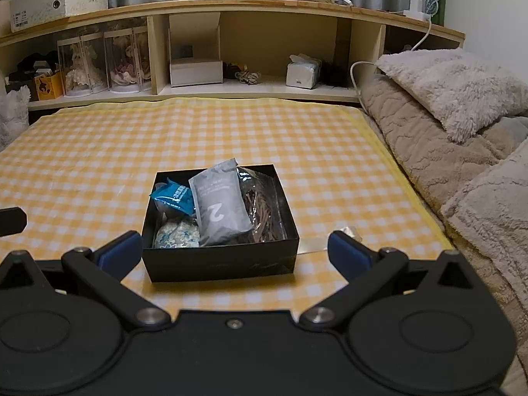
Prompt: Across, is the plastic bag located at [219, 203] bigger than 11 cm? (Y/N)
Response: N.

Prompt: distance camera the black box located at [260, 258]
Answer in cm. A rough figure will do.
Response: About 34 cm.

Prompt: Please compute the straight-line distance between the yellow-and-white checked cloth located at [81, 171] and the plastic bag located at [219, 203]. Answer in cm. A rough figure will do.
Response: About 37 cm.

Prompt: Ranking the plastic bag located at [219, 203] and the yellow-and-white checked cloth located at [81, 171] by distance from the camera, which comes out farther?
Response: The yellow-and-white checked cloth.

